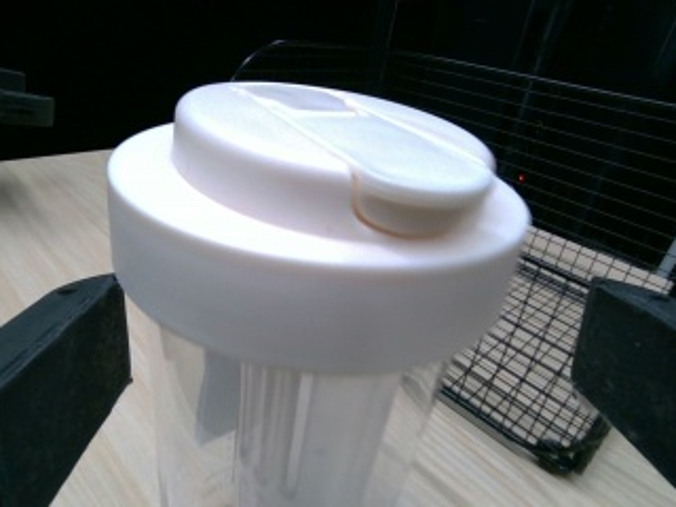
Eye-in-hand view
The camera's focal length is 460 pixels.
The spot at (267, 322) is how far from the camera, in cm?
The spot at (267, 322) sits 6.6 centimeters from the camera.
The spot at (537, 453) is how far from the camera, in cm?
The spot at (537, 453) sits 24.4 centimeters from the camera.
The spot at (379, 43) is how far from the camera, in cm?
The spot at (379, 43) sits 156.4 centimeters from the camera.
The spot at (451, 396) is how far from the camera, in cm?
The spot at (451, 396) sits 27.1 centimeters from the camera.
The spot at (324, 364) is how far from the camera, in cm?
The spot at (324, 364) sits 6.8 centimeters from the camera.
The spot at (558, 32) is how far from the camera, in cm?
The spot at (558, 32) sits 175.5 centimeters from the camera.
